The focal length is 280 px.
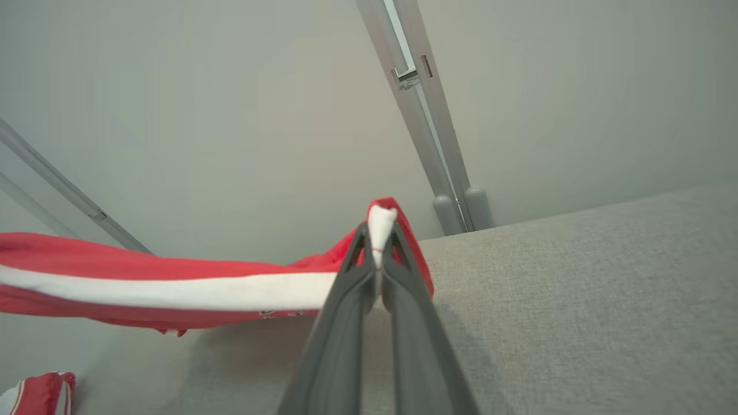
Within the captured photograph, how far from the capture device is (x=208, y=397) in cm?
27.8

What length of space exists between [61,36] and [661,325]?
97.2 cm

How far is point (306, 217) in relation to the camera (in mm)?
713

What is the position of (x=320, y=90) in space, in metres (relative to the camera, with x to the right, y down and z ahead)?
(-0.087, -0.209, 0.510)

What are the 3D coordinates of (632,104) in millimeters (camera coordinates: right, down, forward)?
(408, -159, 427)

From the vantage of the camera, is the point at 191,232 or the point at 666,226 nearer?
the point at 666,226

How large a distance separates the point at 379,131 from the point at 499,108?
8.27 inches

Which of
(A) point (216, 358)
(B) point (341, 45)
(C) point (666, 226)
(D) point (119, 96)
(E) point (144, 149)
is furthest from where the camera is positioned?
(E) point (144, 149)

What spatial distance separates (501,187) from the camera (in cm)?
56.4

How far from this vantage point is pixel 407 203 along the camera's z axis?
24.73 inches

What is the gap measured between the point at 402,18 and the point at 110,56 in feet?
1.89

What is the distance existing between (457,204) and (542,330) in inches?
16.61

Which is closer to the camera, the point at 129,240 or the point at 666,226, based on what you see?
the point at 666,226

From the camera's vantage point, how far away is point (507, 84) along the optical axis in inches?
17.66

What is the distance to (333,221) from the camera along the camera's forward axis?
704 millimetres

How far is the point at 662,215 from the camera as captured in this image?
0.24 meters

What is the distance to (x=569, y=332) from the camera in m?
0.20

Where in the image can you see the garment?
(115, 265)
